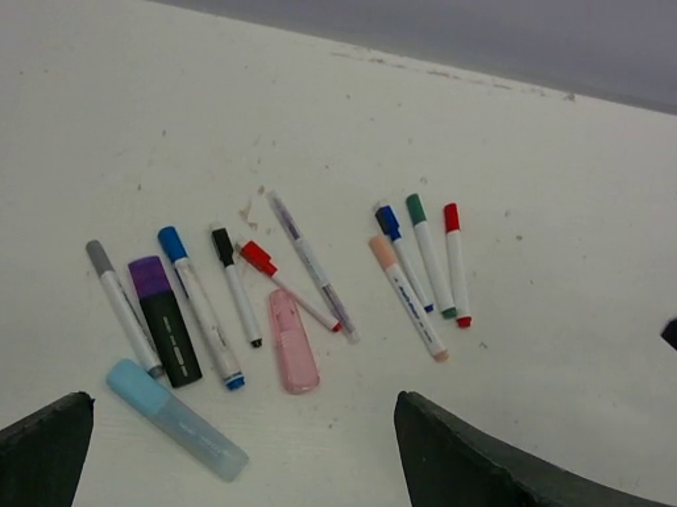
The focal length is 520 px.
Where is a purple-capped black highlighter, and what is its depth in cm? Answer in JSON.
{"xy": [160, 307], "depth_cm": 39.1}
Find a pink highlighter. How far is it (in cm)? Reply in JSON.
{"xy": [298, 366], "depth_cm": 40.0}
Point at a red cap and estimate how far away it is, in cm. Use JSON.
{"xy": [257, 257], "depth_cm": 42.5}
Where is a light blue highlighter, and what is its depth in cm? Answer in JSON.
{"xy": [128, 379], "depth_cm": 36.7}
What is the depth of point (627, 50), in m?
0.579
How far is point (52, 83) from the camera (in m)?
0.461
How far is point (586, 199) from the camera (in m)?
0.534
